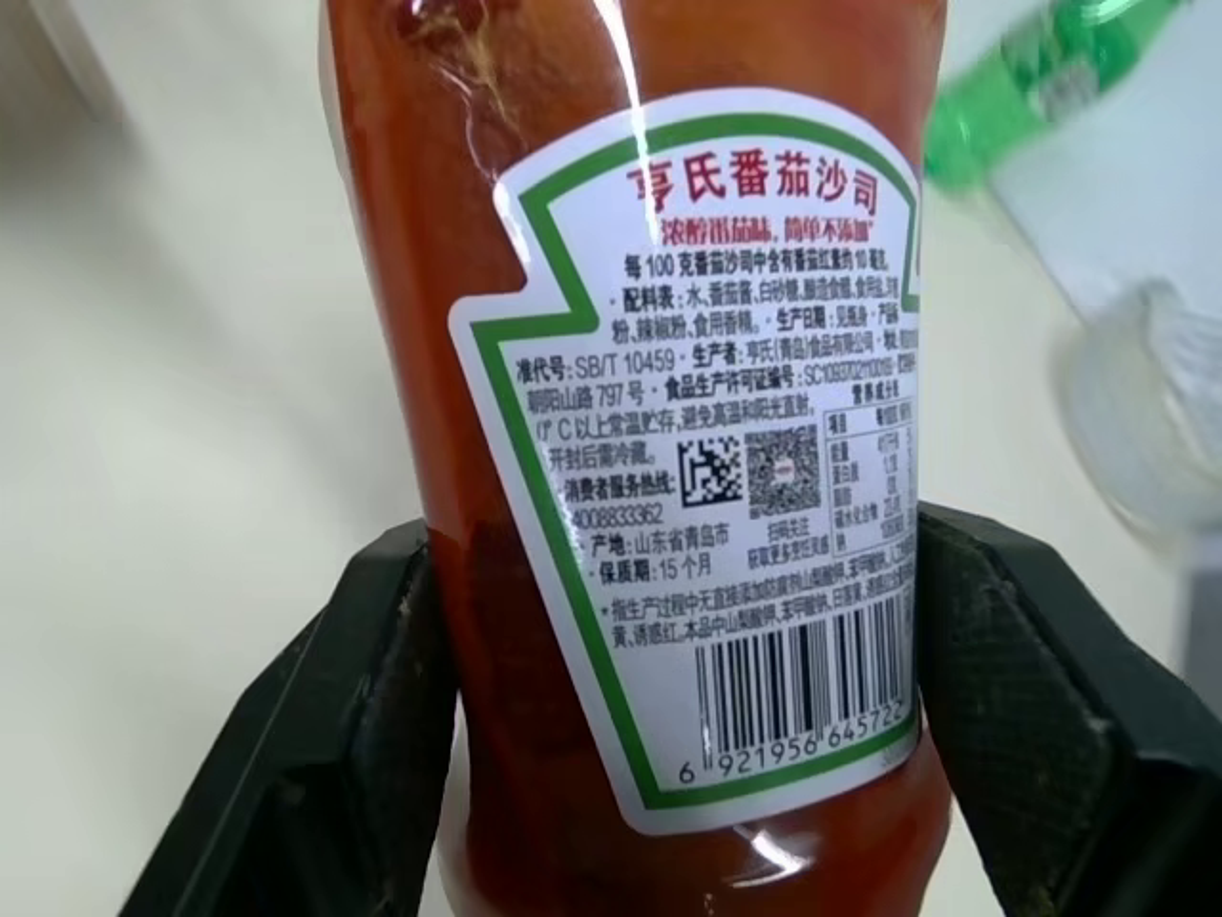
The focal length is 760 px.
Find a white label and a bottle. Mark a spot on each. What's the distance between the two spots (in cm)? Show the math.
White label: at (694, 383), depth ≈ 6.5 cm
Bottle: at (638, 211), depth ≈ 6.4 cm
Difference in the image plane ≈ 1.5 cm
Depth difference = 6.5 - 6.4 = 0.1 cm
Distance = sqrt(difference in the image plane^2 + depth difference^2) = sqrt(1.5^2 + 0.1^2) = 1.5 cm
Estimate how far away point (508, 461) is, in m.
0.067
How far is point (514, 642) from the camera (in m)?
0.070
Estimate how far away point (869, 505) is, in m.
0.073
